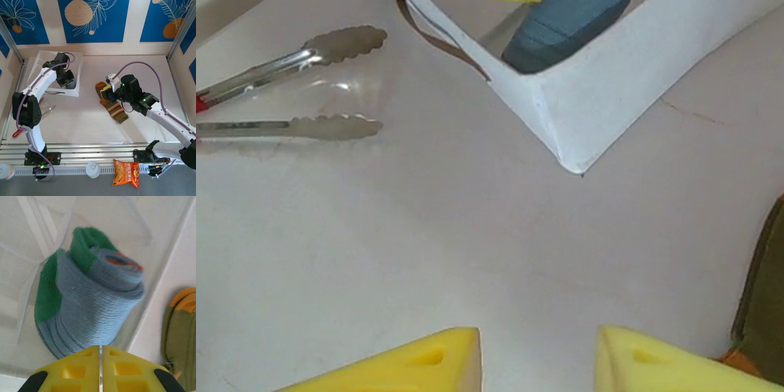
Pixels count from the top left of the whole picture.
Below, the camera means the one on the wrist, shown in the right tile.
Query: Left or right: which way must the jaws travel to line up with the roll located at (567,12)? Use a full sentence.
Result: For alignment with the roll located at (567,12), the direction of travel is right.
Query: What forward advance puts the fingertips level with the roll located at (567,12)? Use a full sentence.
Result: Measured along the approach axis, the fingertips are short of the roll located at (567,12) by 0.274 m.
